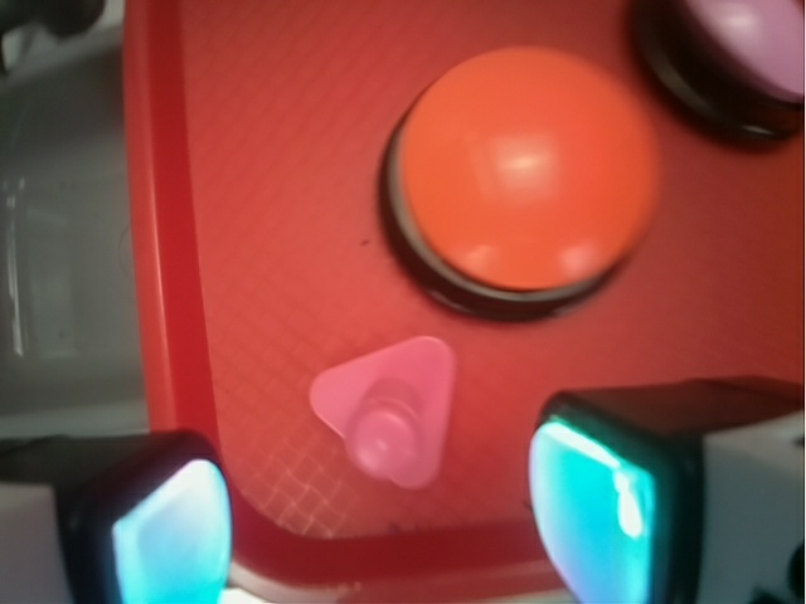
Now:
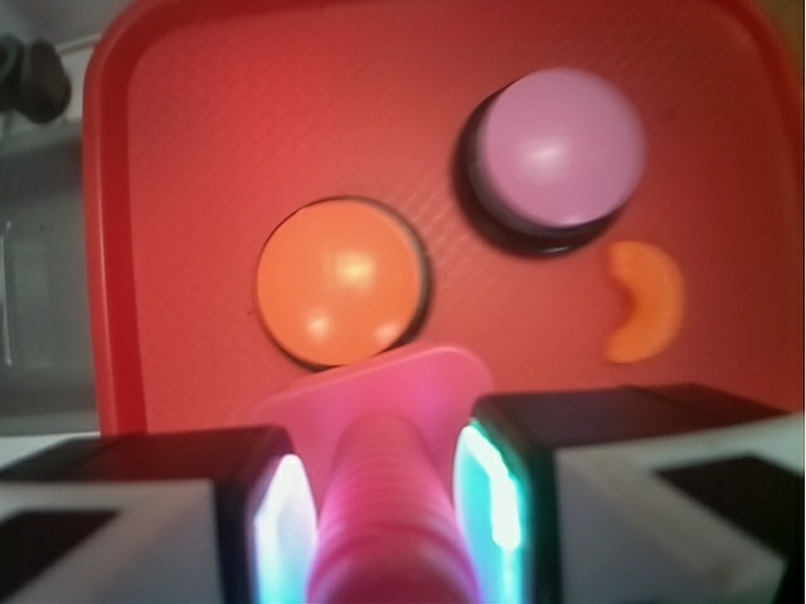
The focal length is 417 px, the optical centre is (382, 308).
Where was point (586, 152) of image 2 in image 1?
out of view
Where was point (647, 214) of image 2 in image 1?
out of view
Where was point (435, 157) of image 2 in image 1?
[609, 23]
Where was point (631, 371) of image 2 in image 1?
out of view
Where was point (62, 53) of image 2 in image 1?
out of view
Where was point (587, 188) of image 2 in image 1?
out of view
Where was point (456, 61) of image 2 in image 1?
out of view
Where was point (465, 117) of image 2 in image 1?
out of view
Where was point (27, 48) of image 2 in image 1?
out of view
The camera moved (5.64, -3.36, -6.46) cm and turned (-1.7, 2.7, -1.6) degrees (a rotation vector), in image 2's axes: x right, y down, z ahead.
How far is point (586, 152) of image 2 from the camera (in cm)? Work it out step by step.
In image 1: out of view, so can't triangulate
Depth by eye: about 17.7 cm
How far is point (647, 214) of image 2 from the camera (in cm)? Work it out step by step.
In image 1: out of view, so can't triangulate
Depth by eye: about 21.1 cm
